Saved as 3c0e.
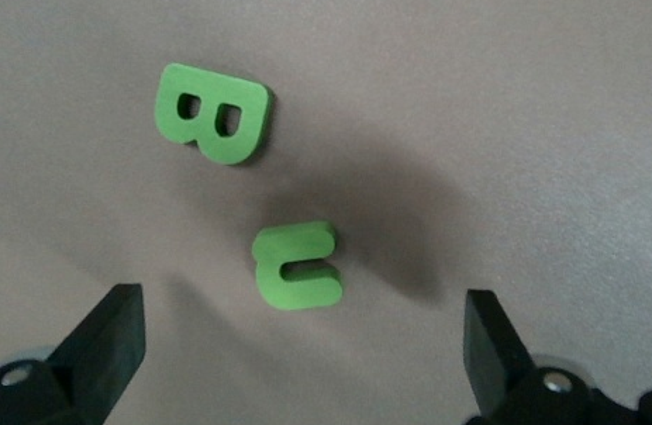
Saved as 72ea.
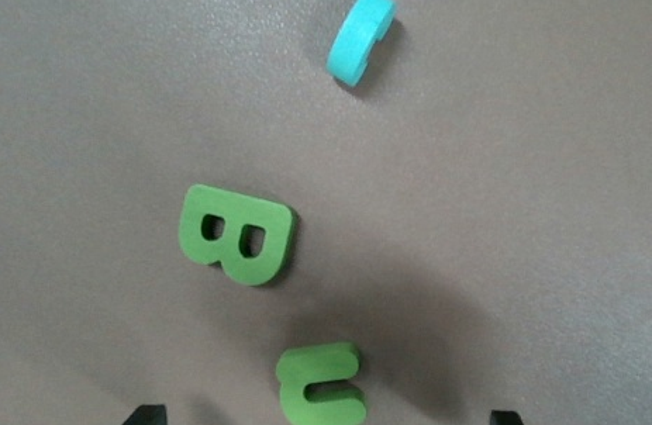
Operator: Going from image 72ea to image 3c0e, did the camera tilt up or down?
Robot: down
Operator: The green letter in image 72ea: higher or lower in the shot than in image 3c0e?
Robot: lower
